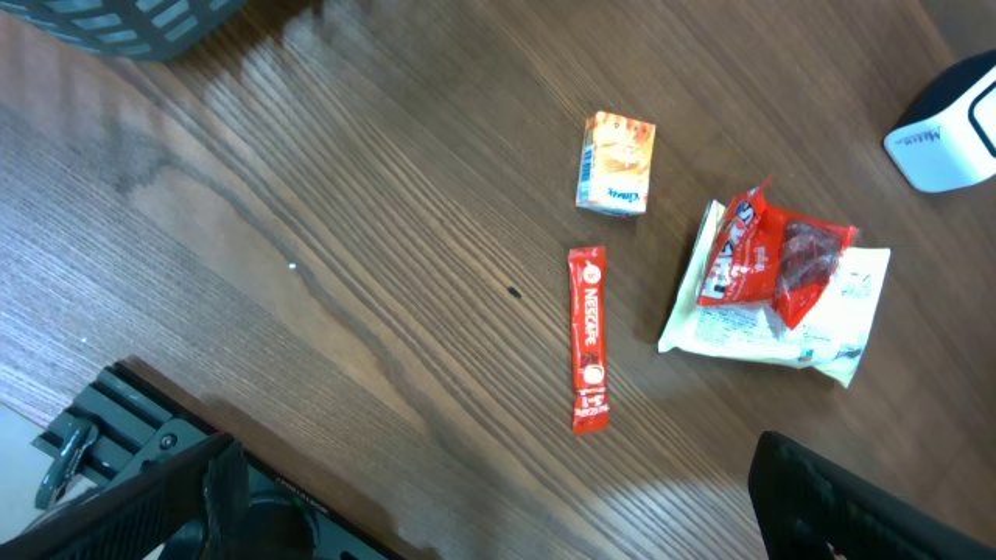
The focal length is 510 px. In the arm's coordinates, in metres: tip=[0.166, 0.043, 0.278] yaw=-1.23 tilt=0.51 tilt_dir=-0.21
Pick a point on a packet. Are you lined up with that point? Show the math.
Packet: at (780, 248)
Spot straight below the gripper: (385, 314)
Gap right in the picture ≈ 0.298 m
Gap up in the picture ≈ 0.054 m
Picture right, in the arm's axes = (cos(yaw), sin(yaw)) = (cos(-1.23), sin(-1.23)) = (0.334, -0.942)
Picture up, in the arm's axes = (-sin(yaw), cos(yaw)) = (0.942, 0.334)
Move = gap right × picture right + gap up × picture up = 0.298 × (0.334, -0.942) + 0.054 × (0.942, 0.334) = (0.150, -0.263) m
New position = tip + move = (0.166, 0.043) + (0.150, -0.263) = (0.316, -0.220) m
Distance to move = √(0.150² + (-0.263)²) = 0.303 m
Lined up (within 0.02 m)? 0.303 ≥ 0.02, so no
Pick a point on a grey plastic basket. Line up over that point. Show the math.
Grey plastic basket: at (147, 30)
Spot straight below the gripper: (385, 314)
Gap right in the picture ≈ -0.133 m
Gap up in the picture ≈ 0.162 m
Picture right, in the arm's axes = (cos(yaw), sin(yaw)) = (cos(-1.23), sin(-1.23)) = (0.334, -0.942)
Picture up, in the arm's axes = (-sin(yaw), cos(yaw)) = (0.942, 0.334)
Move = gap right × picture right + gap up × picture up = -0.133 × (0.334, -0.942) + 0.162 × (0.942, 0.334) = (0.108, 0.179) m
New position = tip + move = (0.166, 0.043) + (0.108, 0.179) = (0.274, 0.222) m
Distance to move = √(0.108² + 0.179²) = 0.209 m
Already lined up (within 0.02 m)? 0.209 ≥ 0.02, so no
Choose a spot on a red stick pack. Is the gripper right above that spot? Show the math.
Red stick pack: at (589, 259)
Spot straight below the gripper: (385, 314)
Gap right in the picture ≈ 0.162 m
Gap up in the picture ≈ 0.044 m
Picture right, in the arm's axes = (cos(yaw), sin(yaw)) = (cos(-1.23), sin(-1.23)) = (0.334, -0.942)
Picture up, in the arm's axes = (-sin(yaw), cos(yaw)) = (0.942, 0.334)
Move = gap right × picture right + gap up × picture up = 0.162 × (0.334, -0.942) + 0.044 × (0.942, 0.334) = (0.096, -0.138) m
New position = tip + move = (0.166, 0.043) + (0.096, -0.138) = (0.262, -0.095) m
Distance to move = √(0.096² + (-0.138)²) = 0.168 m
Lined up (within 0.02 m)? 0.168 ≥ 0.02, so no
